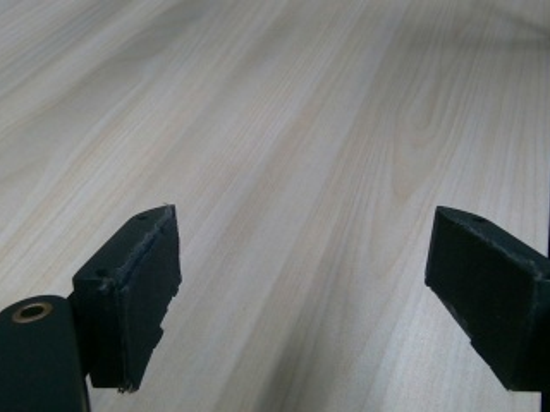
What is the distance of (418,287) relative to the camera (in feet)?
0.525

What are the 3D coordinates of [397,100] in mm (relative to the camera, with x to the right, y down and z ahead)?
(73, -63, 222)

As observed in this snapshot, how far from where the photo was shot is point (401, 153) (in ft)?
0.656

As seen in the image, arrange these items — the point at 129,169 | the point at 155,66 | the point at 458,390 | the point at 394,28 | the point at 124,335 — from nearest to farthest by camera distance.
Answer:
the point at 124,335 → the point at 458,390 → the point at 129,169 → the point at 155,66 → the point at 394,28

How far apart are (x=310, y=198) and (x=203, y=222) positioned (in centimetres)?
5.2

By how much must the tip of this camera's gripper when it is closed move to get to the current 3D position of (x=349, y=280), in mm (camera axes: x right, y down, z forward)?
(23, 24, 47)

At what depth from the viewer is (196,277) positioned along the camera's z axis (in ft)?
0.516

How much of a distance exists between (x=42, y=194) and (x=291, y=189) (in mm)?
119

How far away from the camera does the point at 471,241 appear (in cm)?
8.4

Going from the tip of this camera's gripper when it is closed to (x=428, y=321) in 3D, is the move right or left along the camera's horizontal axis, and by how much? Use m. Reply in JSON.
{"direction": "right", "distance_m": 0.054}

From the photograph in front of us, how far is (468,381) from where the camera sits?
0.462 ft

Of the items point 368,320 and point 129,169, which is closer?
point 368,320

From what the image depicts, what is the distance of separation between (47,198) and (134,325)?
0.133 m

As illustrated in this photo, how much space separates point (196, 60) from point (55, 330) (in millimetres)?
204

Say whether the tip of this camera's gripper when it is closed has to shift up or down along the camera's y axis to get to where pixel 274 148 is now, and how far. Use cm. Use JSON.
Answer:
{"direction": "up", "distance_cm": 3.8}

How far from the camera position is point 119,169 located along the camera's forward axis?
18.5cm

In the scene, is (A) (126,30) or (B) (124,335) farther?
(A) (126,30)

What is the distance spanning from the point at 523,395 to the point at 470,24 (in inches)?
9.67

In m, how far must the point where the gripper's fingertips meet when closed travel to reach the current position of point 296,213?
0.063

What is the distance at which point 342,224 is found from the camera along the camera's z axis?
6.89 inches

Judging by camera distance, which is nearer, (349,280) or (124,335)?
(124,335)

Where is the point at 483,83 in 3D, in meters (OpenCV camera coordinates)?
(0.131, -0.077, 0.234)

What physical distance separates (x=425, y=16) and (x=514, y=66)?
7.2cm

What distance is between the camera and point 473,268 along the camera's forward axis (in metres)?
0.083

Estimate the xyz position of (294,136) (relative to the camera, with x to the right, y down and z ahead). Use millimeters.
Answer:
(11, -38, 203)

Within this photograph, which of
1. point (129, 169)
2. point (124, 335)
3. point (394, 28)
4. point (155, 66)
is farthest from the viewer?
point (394, 28)

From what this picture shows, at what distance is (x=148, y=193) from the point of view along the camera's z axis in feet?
0.586
